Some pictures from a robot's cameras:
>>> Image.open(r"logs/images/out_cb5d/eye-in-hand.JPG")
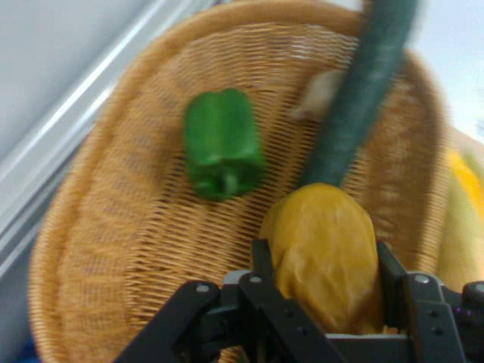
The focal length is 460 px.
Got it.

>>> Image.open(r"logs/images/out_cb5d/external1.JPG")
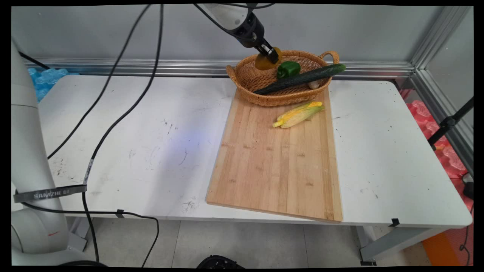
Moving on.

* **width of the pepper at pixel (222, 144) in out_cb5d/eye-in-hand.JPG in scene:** 0.061 m.
